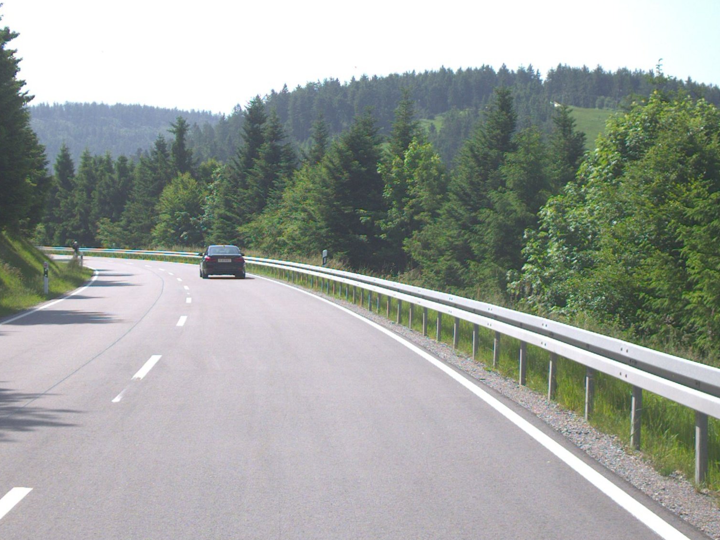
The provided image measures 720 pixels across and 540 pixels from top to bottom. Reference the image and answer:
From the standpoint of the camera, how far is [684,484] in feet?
36.9

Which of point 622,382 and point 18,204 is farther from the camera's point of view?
point 18,204

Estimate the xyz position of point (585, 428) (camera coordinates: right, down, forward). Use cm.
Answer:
(196, 137, 1434)

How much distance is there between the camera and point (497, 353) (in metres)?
22.7

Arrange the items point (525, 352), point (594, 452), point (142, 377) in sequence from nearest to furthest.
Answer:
point (594, 452), point (142, 377), point (525, 352)

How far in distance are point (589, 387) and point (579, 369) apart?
1.30ft

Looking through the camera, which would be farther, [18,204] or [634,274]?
[18,204]

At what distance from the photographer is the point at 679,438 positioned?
11713 millimetres

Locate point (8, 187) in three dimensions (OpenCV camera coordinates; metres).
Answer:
(-14.67, -3.41, 68.30)

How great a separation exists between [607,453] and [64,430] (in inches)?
172

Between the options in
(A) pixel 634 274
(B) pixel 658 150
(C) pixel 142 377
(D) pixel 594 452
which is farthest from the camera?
(B) pixel 658 150

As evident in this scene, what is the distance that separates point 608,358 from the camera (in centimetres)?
1446

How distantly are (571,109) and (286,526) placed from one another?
63.6 m

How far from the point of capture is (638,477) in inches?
440

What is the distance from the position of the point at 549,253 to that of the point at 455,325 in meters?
18.4

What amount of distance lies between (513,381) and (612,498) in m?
9.28

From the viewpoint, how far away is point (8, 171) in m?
67.6

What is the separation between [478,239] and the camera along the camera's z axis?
66081 millimetres

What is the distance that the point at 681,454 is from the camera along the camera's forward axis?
38.7ft

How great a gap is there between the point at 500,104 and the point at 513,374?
5525 centimetres

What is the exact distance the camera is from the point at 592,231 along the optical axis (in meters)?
43.0

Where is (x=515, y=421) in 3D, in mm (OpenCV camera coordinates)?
(1350, 1309, 14310)

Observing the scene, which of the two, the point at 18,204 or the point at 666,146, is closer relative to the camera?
the point at 666,146
